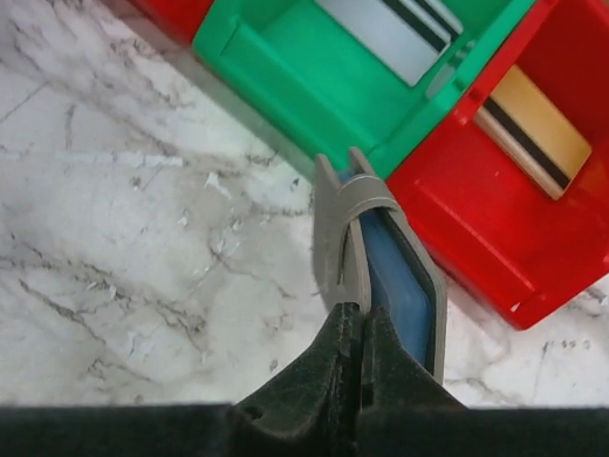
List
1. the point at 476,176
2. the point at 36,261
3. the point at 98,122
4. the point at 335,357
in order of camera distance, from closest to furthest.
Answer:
the point at 335,357, the point at 36,261, the point at 98,122, the point at 476,176

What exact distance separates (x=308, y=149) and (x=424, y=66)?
0.382 ft

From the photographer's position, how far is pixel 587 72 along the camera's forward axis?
31.7cm

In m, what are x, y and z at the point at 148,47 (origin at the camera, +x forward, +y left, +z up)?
(0.302, 0.085, 0.100)

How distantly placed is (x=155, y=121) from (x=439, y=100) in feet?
0.503

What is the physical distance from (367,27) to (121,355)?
24.4cm

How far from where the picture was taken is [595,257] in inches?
9.94

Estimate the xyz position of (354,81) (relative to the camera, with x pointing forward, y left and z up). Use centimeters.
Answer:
(32.4, -3.2, 9.3)

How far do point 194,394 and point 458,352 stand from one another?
0.502ft

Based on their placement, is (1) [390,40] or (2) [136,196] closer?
(2) [136,196]

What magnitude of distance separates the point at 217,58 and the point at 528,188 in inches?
8.56

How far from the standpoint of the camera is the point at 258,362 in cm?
27.3

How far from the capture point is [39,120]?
0.280 metres

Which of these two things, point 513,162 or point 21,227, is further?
point 513,162

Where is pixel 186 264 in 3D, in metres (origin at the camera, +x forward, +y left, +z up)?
(0.278, 0.060, -0.019)

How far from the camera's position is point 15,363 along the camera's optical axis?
0.823 ft

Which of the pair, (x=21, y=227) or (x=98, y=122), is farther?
(x=98, y=122)

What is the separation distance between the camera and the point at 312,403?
3.09 inches

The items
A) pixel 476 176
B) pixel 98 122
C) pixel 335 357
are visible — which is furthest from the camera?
pixel 476 176

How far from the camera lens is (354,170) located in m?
0.206

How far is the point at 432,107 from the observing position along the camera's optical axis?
0.245 meters

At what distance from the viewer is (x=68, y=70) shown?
289 millimetres

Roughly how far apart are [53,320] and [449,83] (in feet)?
0.729
